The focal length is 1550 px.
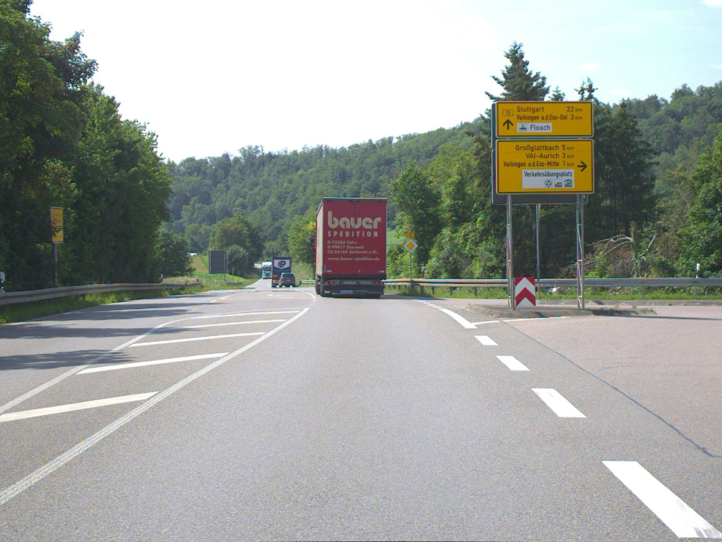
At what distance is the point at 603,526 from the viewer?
8.48 metres

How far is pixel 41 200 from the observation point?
177 feet

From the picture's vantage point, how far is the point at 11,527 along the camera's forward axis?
27.6ft

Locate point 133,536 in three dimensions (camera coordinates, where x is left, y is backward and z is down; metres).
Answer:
(1.20, -8.17, 1.39)

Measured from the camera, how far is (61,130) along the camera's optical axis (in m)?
53.8

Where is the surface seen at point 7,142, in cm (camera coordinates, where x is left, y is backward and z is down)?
(1009, -4429, -363)

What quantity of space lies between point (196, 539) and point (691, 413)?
7.79 meters

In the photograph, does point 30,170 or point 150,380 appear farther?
point 30,170

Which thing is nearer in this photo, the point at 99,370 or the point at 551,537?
the point at 551,537

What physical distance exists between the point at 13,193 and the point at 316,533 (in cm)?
3760

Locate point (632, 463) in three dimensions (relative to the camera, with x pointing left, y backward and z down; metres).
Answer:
(-1.95, -11.06, 1.37)

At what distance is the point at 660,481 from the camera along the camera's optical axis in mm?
10254

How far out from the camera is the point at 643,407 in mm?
15144

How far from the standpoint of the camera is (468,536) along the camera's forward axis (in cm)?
812

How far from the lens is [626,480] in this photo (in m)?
10.2

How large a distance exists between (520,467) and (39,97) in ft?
122

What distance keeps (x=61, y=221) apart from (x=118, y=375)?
3713 cm

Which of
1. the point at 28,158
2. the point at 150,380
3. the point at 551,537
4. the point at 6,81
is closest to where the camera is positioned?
the point at 551,537

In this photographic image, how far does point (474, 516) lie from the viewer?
877 centimetres

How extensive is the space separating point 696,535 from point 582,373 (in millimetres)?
11144

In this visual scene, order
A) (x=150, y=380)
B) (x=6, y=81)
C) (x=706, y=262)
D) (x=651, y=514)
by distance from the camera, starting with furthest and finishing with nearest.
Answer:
1. (x=706, y=262)
2. (x=6, y=81)
3. (x=150, y=380)
4. (x=651, y=514)

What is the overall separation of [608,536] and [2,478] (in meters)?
4.22

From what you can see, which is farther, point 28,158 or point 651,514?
point 28,158
